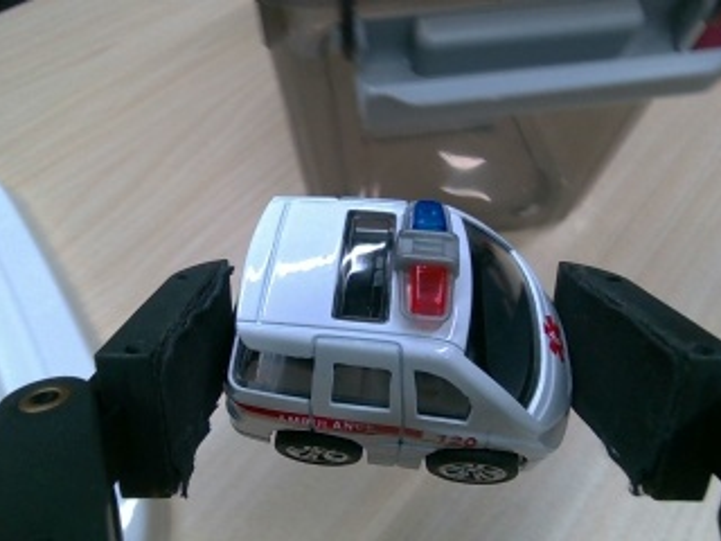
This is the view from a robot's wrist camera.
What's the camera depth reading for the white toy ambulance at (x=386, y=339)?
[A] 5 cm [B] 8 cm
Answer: B
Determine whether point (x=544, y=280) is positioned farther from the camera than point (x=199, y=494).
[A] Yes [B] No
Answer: A
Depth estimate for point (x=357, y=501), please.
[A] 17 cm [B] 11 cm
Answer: A
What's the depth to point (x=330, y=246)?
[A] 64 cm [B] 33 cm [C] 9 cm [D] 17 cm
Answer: C
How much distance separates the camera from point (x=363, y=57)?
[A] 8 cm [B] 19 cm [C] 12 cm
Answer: C
